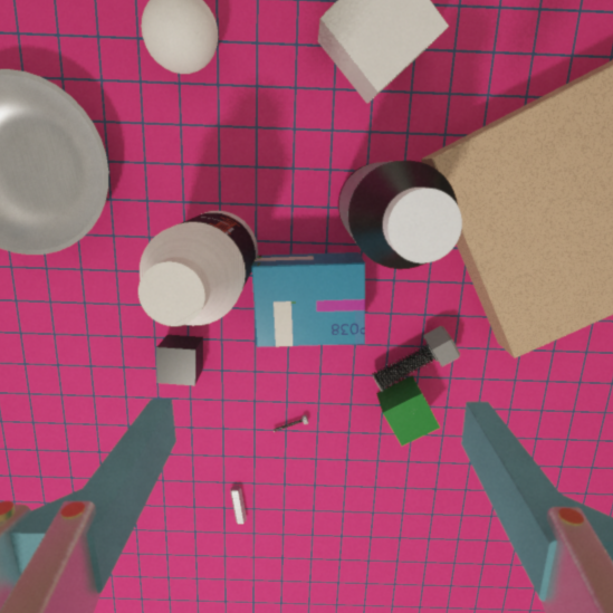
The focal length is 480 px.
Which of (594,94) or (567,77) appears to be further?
(567,77)

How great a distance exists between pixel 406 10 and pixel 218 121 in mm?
130

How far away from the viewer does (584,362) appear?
0.358m

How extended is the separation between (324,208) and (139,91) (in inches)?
5.53

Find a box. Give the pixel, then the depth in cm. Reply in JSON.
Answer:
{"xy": [309, 299], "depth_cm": 30.1}

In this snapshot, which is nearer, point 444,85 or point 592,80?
point 592,80

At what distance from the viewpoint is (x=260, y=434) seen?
0.374 metres

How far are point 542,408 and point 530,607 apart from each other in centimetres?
19.9

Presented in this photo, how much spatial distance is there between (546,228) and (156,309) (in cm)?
24.0

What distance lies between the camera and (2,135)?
1.012ft

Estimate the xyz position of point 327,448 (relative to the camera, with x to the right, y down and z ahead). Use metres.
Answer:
(0.017, 0.113, 0.378)

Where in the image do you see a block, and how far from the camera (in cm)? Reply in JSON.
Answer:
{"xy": [180, 360], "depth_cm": 32.8}

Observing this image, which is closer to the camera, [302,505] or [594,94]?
[594,94]

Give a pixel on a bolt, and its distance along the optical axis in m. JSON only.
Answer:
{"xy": [432, 350], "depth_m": 0.329}

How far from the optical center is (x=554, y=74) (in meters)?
0.303

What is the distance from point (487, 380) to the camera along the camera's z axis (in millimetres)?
362

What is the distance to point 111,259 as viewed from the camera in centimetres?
33.5

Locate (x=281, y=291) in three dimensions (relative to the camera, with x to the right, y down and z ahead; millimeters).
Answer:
(-16, -9, 300)

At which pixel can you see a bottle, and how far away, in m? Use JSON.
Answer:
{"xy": [408, 217], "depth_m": 0.193}

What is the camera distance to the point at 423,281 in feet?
1.117

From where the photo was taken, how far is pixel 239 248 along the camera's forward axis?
262 mm
